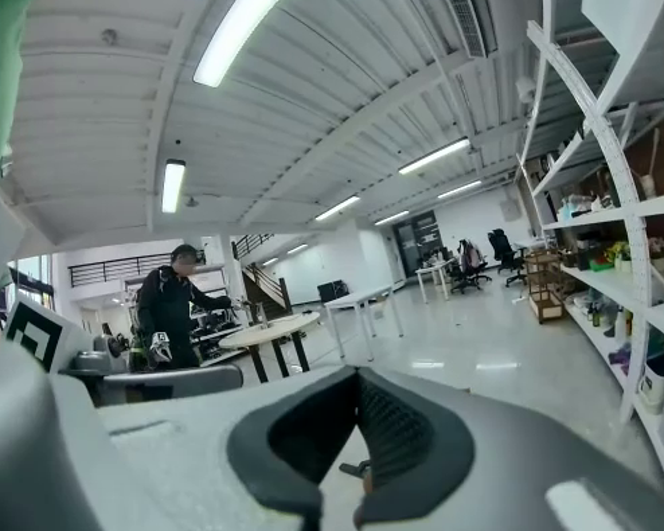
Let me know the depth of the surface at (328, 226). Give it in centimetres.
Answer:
531.4
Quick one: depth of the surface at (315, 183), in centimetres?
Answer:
375.6
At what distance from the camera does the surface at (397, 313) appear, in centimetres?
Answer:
273.5
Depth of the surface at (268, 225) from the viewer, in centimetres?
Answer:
493.2
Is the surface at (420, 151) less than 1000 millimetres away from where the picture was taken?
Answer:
no
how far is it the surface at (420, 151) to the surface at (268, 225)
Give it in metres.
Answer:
3.765
